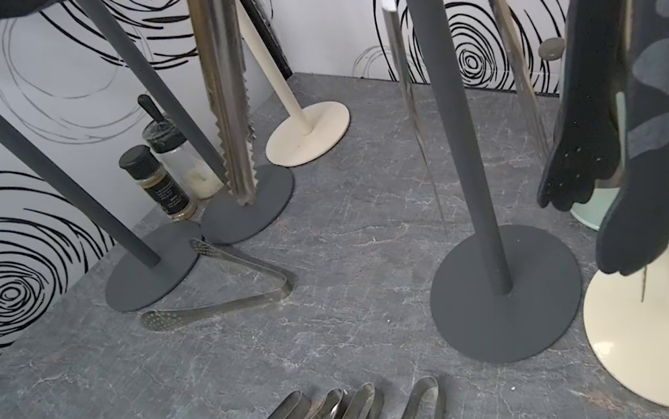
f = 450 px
(1) What's the camera depth reading for the point at (603,10) (cm)?
Solution: 14.8 cm
(2) Can you tell me whether the point at (510,366) or the point at (475,258) is closer to the camera?
Solution: The point at (510,366)
(3) How far into the scene is the point at (647,299), counting from the camera (cm)?
Solution: 31.7 cm
